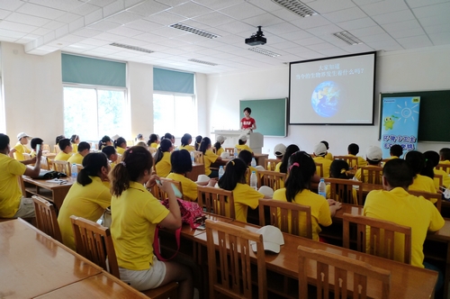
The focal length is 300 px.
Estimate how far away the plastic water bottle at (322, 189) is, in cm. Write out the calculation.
Edge pixels: (322, 177), (322, 196)
Physical size ~ 18.6 cm
Size in pixels = 196 - 177 = 19 px
Distance from the camera = focal length * physical size / size in pixels = 300 * 18.6 / 19 = 293.7 cm
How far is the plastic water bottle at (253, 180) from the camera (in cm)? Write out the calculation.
Edge pixels: (254, 170), (254, 189)
Physical size ~ 23.2 cm
Size in pixels = 189 - 170 = 19 px
Distance from the camera = focal length * physical size / size in pixels = 300 * 23.2 / 19 = 366.3 cm
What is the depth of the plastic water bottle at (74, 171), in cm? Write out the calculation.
Edge pixels: (73, 163), (74, 178)
Physical size ~ 21.4 cm
Size in pixels = sqrt((74 - 73)**2 + (178 - 163)**2) = 15 px
Distance from the camera = focal length * physical size / size in pixels = 300 * 21.4 / 15 = 428.0 cm
